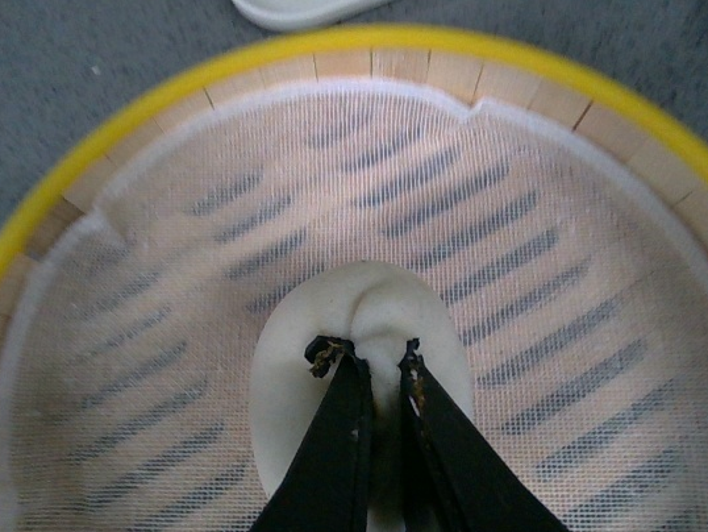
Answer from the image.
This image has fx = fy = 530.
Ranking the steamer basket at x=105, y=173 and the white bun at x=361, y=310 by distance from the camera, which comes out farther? the steamer basket
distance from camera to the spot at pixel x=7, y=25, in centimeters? 24.8 centimeters
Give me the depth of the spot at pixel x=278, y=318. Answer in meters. 0.105 meters
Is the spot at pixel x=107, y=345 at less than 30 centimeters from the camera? yes
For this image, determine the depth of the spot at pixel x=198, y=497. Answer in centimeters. 14.9 centimeters
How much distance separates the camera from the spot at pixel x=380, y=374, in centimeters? 8.7 centimeters
